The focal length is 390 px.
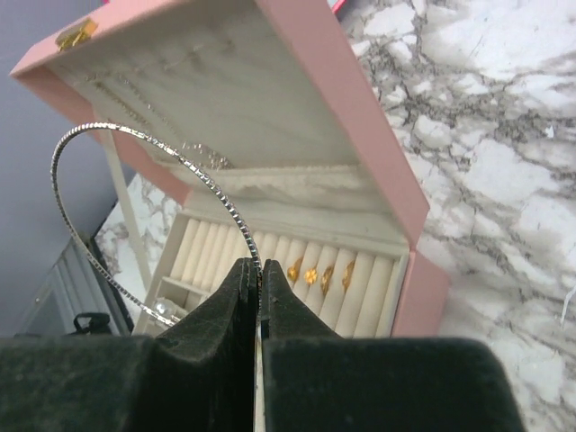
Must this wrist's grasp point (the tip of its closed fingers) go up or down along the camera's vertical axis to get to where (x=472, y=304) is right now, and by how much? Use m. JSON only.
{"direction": "down", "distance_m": 0.041}

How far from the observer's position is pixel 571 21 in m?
0.296

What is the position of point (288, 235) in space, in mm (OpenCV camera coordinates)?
(0, 14, 291)

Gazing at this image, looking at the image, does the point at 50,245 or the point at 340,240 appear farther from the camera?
the point at 50,245

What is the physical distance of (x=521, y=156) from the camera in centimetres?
28.5

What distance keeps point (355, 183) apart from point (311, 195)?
3.8 centimetres

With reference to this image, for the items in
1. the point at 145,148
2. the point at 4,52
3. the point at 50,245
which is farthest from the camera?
the point at 50,245

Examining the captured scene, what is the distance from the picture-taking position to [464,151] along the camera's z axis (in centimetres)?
31.1

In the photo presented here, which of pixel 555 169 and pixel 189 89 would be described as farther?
pixel 555 169

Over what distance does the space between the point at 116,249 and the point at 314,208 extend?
1.330ft

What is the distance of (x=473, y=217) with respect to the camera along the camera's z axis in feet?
0.951

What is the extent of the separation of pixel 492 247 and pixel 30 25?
58.3 centimetres

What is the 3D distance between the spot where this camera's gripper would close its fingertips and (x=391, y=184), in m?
0.082

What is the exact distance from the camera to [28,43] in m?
0.494

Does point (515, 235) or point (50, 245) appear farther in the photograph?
point (50, 245)

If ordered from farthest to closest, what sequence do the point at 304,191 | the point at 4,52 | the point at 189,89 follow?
1. the point at 4,52
2. the point at 304,191
3. the point at 189,89

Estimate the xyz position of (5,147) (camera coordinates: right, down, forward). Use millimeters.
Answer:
(-401, -98, 537)

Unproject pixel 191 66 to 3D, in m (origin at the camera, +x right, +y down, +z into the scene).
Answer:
(-0.048, -0.074, 0.190)

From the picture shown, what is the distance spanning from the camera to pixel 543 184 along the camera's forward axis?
0.888 feet

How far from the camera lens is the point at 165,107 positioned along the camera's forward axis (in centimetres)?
24.3

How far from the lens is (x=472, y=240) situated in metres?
0.286

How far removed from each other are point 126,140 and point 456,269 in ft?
0.899

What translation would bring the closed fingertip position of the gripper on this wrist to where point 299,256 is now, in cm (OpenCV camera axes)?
(1.8, 0.9, 13.6)

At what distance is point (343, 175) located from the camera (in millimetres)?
217

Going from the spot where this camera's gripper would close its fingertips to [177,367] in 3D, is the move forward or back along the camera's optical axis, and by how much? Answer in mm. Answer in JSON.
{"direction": "back", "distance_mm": 108}

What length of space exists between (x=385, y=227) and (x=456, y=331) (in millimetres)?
98
